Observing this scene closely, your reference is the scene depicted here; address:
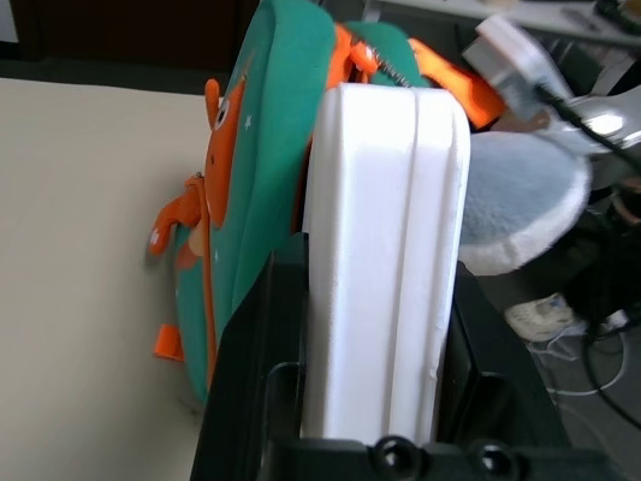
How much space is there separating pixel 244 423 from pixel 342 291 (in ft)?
0.107

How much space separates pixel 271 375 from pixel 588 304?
5.262 ft

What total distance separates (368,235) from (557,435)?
4.7cm

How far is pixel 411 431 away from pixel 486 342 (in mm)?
26

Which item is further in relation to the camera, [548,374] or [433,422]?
[548,374]

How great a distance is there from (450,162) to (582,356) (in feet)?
5.450

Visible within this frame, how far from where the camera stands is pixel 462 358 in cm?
9.4

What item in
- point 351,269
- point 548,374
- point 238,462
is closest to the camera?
point 238,462

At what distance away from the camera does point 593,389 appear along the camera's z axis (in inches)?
56.59

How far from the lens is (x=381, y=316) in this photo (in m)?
0.098

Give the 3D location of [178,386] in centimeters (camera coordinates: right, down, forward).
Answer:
(-10.4, 10.7, 34.8)

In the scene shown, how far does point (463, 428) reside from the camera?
0.311ft

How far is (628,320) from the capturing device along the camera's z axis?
1.572 metres

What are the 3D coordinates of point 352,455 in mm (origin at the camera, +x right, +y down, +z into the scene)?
(4, 28, 63)

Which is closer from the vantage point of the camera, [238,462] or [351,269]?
[238,462]

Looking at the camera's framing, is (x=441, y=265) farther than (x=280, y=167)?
No

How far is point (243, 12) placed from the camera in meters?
1.993

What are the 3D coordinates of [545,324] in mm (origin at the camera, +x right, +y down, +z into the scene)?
(704, 262, 1489)

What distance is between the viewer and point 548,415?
8.0 cm

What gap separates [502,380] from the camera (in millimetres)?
87

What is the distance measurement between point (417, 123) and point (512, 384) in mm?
51

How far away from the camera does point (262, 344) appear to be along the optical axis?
8.8cm

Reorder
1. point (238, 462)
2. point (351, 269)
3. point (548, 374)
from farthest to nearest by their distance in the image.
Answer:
point (548, 374) → point (351, 269) → point (238, 462)
